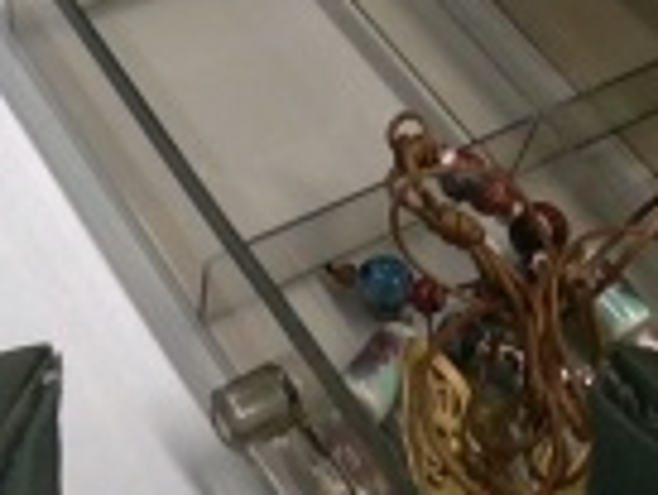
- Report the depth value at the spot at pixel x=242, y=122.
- ~20 centimeters
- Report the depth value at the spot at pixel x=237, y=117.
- ~20 centimeters
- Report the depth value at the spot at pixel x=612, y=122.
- ~20 centimeters
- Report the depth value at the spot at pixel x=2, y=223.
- ~18 centimeters
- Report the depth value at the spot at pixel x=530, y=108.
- ~21 centimeters
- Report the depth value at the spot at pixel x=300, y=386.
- ~14 centimeters
